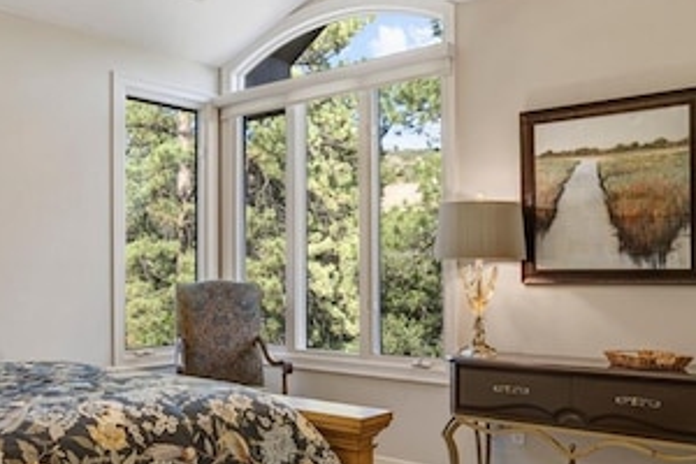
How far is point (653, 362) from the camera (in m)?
3.119
